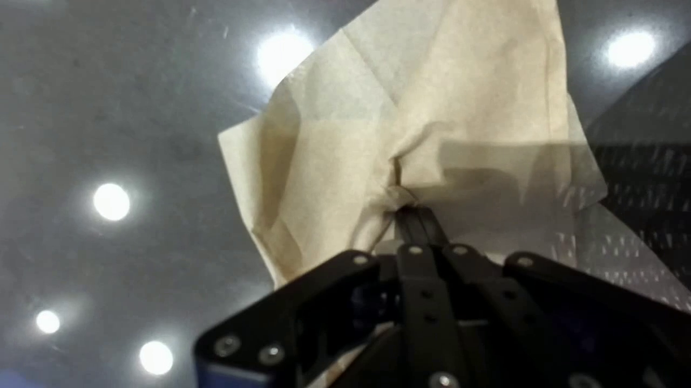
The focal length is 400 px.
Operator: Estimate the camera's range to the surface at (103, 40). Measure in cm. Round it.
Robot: 18
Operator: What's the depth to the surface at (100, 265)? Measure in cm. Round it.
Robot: 21
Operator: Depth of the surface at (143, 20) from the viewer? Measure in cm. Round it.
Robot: 18
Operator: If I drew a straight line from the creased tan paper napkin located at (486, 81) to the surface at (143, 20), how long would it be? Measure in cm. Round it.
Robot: 15
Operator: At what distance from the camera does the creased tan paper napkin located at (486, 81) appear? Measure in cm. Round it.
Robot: 16
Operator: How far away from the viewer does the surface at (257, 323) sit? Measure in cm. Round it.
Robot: 9
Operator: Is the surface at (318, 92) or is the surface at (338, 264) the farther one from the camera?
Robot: surface at (318, 92)
